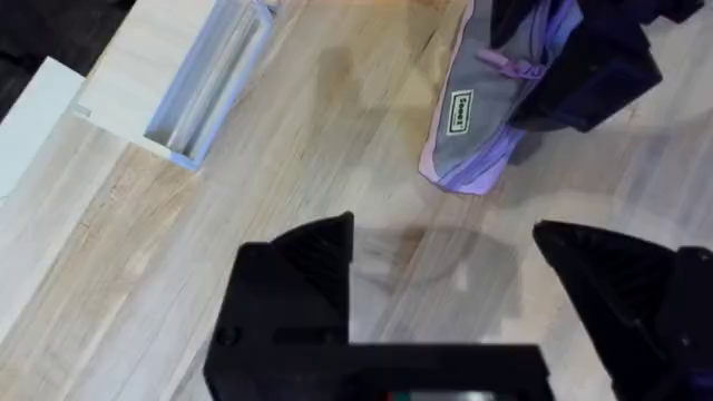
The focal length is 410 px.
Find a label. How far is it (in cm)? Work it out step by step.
Location: (461, 96)
Opposite edges: (457, 134), (462, 90)
Span in pixels = √((462 − 457)² + (134 − 90)²) = 44 px
True span ≈ 3.9 cm
Depth = focal length × true span ÷ span in pixels = 410 × 3.9 ÷ 44 = 36.3 cm
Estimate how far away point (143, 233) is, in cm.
41.8
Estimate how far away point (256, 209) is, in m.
0.411
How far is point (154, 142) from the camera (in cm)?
37.5
